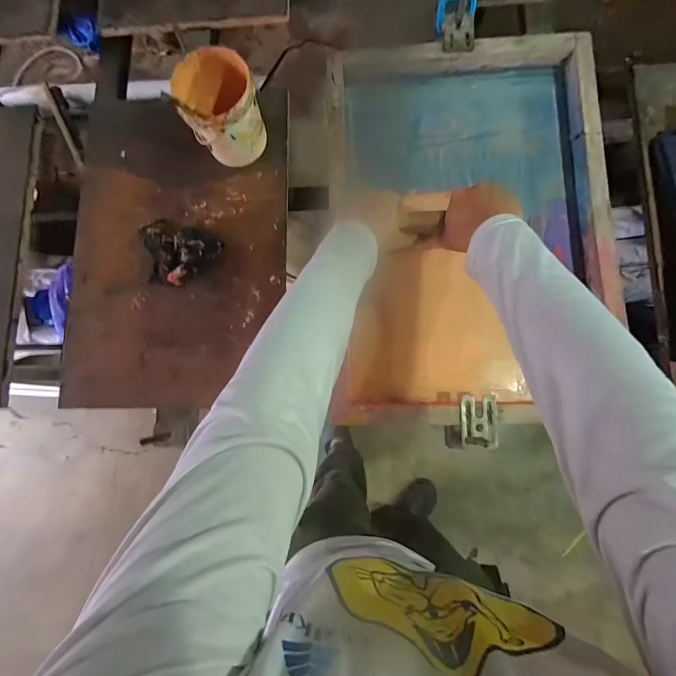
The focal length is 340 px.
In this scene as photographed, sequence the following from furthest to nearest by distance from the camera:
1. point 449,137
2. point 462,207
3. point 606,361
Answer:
point 449,137 > point 462,207 > point 606,361

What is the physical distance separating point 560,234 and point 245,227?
1.789 feet

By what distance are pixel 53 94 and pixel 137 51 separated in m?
0.48

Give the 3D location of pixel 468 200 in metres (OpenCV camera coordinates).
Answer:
(0.176, -0.185, 0.464)

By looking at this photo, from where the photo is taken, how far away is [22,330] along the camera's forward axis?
4.252 feet

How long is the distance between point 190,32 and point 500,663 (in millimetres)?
1066

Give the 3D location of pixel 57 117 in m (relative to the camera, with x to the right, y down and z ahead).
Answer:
(-1.423, -1.116, 1.748)

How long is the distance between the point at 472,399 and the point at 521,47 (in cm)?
62.4

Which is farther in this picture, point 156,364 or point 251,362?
point 156,364

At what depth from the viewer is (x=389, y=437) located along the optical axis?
56.19 inches

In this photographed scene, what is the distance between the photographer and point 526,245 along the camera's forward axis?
370mm

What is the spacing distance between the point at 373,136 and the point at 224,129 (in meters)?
0.26

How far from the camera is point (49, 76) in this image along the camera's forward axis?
6.220ft

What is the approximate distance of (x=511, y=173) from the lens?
1.983ft

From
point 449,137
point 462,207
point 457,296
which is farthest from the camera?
point 449,137

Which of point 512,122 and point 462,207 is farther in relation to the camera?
point 512,122

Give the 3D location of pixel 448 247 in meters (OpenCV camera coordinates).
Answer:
(0.157, -0.129, 0.490)

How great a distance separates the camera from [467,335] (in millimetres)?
560

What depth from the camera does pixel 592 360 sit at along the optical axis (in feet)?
0.86

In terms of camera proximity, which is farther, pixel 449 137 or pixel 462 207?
pixel 449 137

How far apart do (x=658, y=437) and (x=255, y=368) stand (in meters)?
0.29

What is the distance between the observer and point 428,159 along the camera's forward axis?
62.2 centimetres

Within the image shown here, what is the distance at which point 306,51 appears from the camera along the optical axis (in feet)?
4.33
